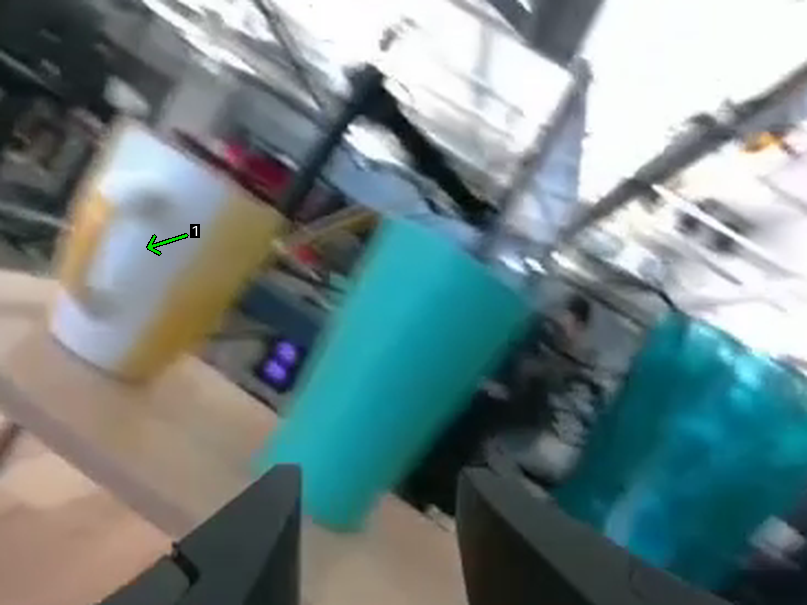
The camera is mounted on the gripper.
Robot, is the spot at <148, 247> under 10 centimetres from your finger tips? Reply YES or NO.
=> NO
